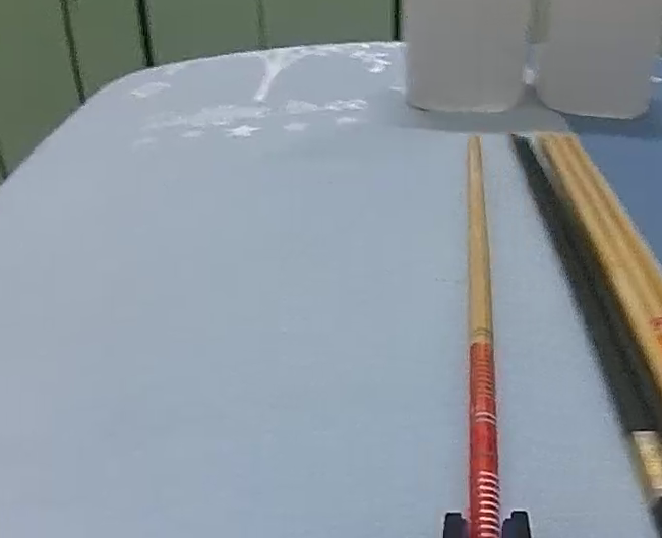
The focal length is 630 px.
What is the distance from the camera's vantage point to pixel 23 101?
1.579 metres

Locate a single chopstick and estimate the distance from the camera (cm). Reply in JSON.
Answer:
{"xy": [479, 289], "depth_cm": 19.0}

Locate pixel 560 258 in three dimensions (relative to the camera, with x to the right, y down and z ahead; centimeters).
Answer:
(8.0, -0.5, 20.8)

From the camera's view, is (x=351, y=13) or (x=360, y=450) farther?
(x=351, y=13)

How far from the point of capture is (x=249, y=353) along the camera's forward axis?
0.185 m

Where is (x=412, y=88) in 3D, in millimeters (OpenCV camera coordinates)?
(42, -102, 340)

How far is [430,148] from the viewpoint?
0.963 ft

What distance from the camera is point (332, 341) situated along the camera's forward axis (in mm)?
185

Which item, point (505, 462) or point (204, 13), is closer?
point (505, 462)

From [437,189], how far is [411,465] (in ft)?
0.467

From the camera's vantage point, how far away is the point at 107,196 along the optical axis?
0.959 ft

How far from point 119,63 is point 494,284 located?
2.158 metres

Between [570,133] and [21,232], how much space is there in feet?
0.914

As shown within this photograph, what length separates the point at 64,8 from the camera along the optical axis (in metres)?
1.694

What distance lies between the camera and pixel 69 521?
141 millimetres

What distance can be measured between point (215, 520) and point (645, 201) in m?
0.212

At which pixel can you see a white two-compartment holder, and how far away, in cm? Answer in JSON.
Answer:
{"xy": [464, 4], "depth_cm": 30.0}

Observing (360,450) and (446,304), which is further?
(446,304)

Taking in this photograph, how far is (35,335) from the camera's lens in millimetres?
208
